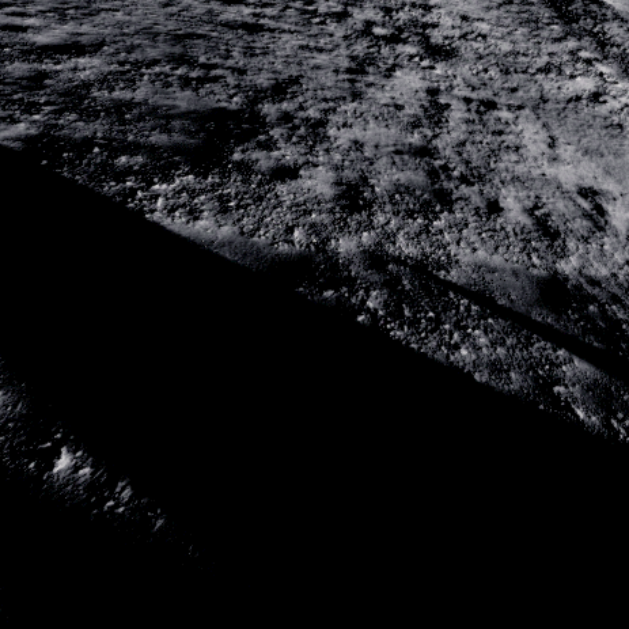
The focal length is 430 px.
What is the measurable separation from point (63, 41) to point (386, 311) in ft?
25.5

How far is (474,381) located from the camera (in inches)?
158

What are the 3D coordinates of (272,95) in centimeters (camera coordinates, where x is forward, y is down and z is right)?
(836, -440, -87)

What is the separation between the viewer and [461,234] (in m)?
6.77

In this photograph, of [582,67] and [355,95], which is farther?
[582,67]

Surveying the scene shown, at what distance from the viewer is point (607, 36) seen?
82.6ft

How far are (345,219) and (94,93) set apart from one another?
445 centimetres

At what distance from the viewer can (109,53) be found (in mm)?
7464

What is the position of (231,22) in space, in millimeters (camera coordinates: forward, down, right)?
(11150, -7994, -2287)

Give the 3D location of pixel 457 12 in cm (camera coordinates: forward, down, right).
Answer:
(2058, -1459, 677)

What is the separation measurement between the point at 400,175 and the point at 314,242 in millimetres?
3291

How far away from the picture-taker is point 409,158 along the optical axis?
8.46 meters

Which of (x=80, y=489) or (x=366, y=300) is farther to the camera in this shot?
(x=366, y=300)

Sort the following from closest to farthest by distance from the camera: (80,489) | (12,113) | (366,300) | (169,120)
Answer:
(80,489)
(366,300)
(12,113)
(169,120)

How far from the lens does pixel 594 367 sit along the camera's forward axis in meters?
4.94

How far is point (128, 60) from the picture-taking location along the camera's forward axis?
7.50 meters

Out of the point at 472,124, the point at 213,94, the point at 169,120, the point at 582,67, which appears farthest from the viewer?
the point at 582,67

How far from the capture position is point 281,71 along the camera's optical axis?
377 inches

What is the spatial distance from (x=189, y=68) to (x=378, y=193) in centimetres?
474

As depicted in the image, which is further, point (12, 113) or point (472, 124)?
point (472, 124)

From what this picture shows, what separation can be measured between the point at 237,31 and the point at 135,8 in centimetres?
252

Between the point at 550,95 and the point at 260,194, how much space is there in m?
16.5

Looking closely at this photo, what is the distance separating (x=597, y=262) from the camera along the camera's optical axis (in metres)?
7.96
